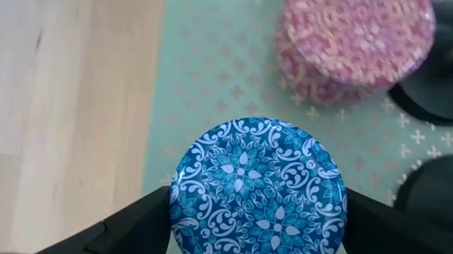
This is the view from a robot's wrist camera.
From the hand camera's perspective, the round blue patterned candle is offset from the gripper centerline by 12mm up.
The range from the camera to the round blue patterned candle is 86mm.
